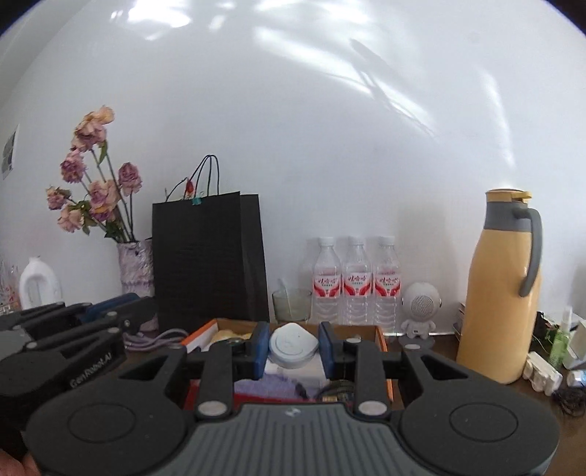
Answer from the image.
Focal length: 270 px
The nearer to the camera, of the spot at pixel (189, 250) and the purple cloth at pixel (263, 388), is the purple cloth at pixel (263, 388).
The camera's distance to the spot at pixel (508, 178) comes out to 464 mm.
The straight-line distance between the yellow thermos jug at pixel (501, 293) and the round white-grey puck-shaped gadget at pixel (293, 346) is 373 mm.
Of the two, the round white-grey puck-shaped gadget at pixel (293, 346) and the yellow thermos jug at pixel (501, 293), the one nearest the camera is the round white-grey puck-shaped gadget.
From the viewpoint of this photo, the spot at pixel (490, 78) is 421 mm away.
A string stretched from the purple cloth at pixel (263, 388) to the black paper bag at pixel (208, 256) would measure 297 mm.
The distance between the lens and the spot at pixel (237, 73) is 577 mm.
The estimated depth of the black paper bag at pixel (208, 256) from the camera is 552 mm.
